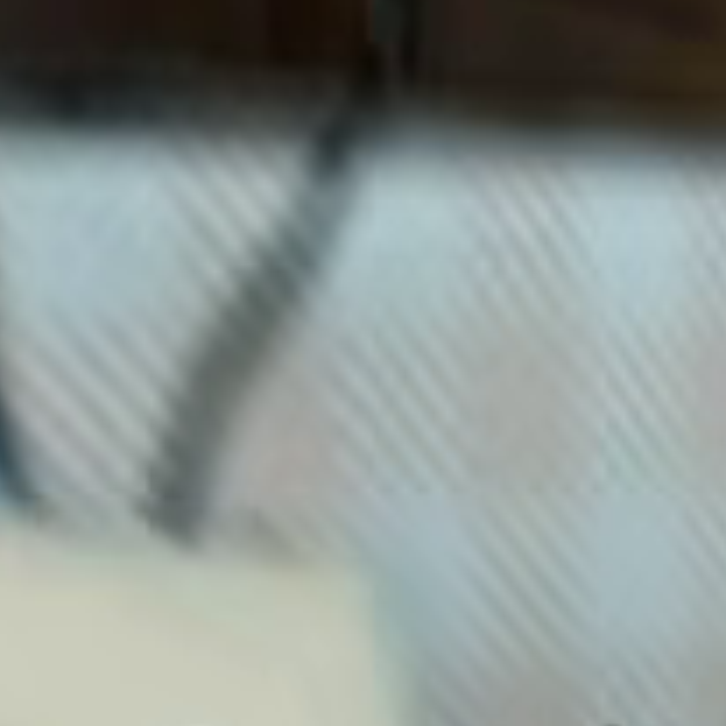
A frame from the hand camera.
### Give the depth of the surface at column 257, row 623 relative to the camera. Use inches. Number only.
14.4

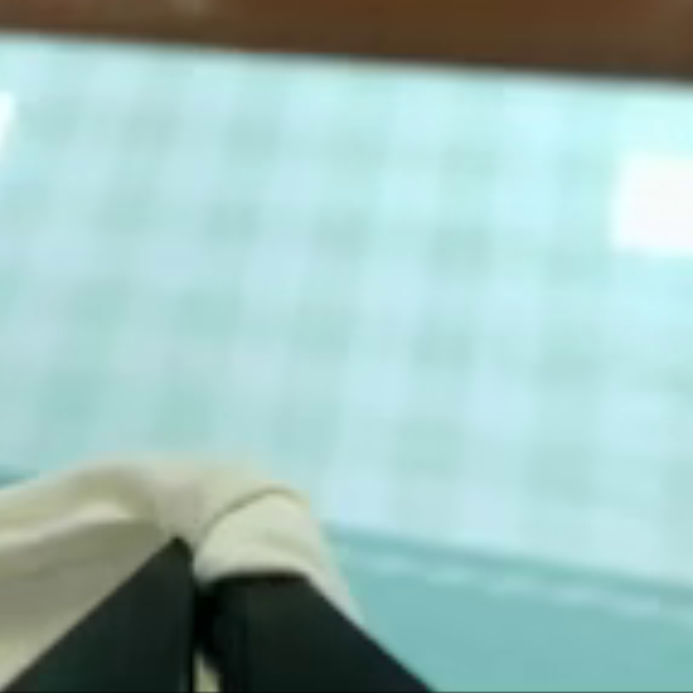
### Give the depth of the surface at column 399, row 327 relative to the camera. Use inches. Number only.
29.2

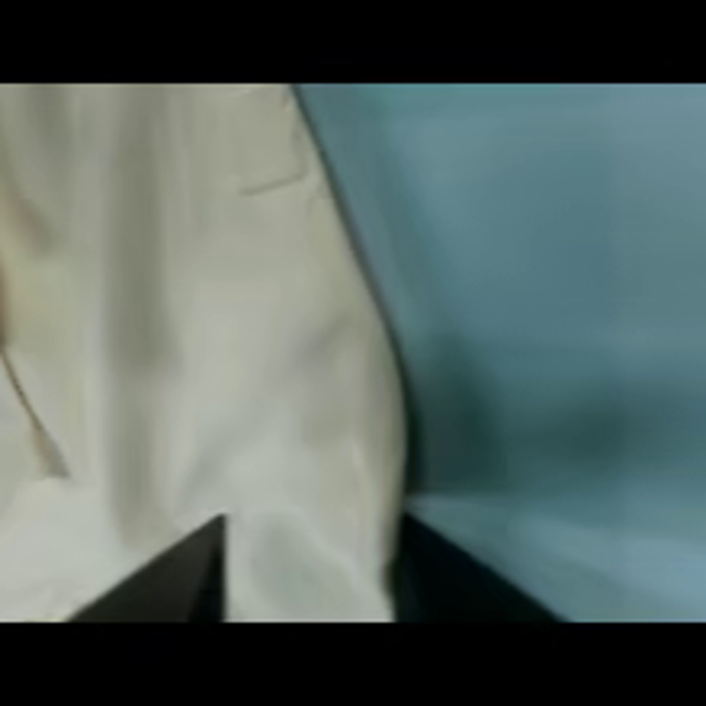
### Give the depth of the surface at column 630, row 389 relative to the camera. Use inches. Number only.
5.3

